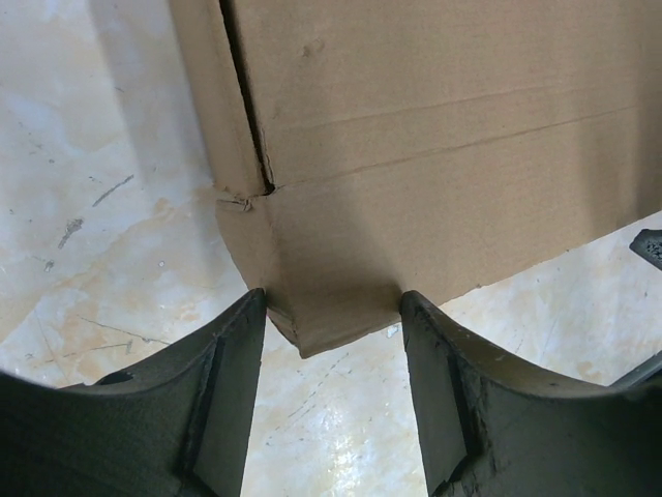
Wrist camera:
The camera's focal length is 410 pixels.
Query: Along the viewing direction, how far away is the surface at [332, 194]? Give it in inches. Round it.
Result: Roughly 5 in.
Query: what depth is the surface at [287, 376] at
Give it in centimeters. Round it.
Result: 22 cm or so.
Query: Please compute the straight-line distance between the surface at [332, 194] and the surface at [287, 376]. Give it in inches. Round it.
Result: Around 5 in, point to point.
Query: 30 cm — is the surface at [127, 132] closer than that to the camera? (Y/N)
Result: Y
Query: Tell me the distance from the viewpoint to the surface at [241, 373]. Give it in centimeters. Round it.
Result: Roughly 11 cm.
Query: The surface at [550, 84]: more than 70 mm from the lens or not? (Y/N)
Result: Y
